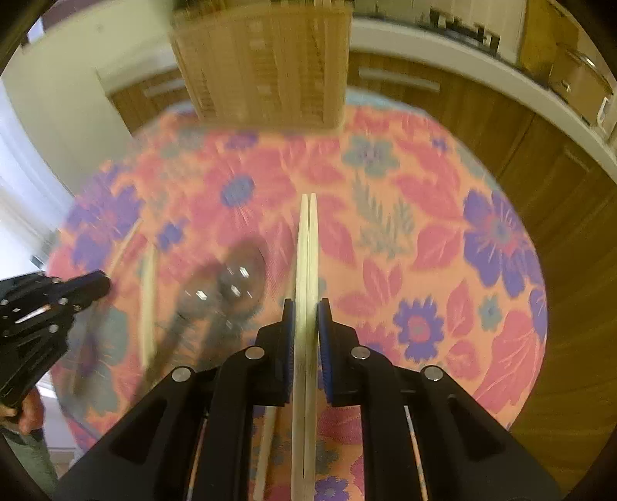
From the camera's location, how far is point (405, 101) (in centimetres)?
34.3

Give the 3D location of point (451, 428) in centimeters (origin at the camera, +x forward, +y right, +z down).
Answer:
(4.0, 3.8, 4.7)

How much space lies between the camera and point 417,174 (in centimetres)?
20.8

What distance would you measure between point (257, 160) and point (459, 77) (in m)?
0.377

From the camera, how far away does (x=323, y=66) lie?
0.165 meters

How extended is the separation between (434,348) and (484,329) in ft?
0.160

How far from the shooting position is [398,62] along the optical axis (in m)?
0.276

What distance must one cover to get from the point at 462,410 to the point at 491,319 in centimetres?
14.0

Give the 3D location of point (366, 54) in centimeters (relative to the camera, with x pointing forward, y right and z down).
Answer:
(27.9, 9.6, -31.9)

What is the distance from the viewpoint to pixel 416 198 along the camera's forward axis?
0.195m

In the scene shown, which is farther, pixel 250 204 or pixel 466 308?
pixel 250 204

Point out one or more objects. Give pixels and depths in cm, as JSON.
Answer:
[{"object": "loose chopstick", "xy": [149, 301], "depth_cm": 15.7}, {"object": "basket", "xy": [266, 66], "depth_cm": 17.1}]

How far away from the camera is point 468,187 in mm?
201

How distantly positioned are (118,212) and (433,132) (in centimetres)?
39.3

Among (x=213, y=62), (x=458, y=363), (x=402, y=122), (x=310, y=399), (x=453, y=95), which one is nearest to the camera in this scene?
(x=310, y=399)

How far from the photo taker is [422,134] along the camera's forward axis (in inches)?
9.45

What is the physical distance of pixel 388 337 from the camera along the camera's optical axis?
14.4 cm

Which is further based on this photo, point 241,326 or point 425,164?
point 425,164
